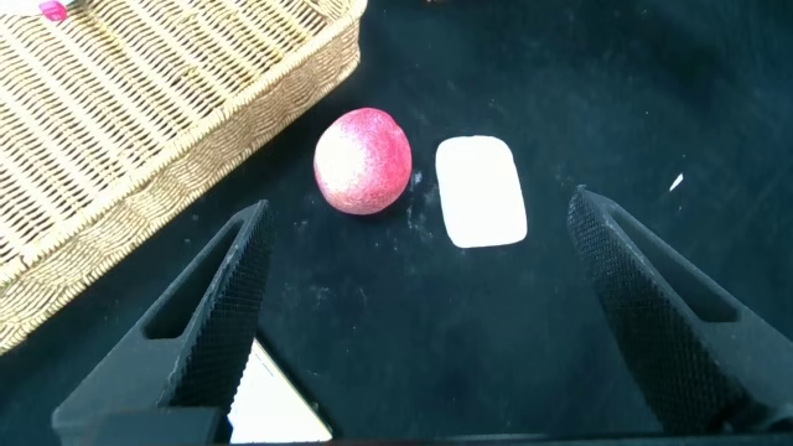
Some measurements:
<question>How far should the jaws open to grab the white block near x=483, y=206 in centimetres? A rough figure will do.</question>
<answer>7 centimeters</answer>
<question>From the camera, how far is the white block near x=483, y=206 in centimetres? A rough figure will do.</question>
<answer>30 centimeters</answer>
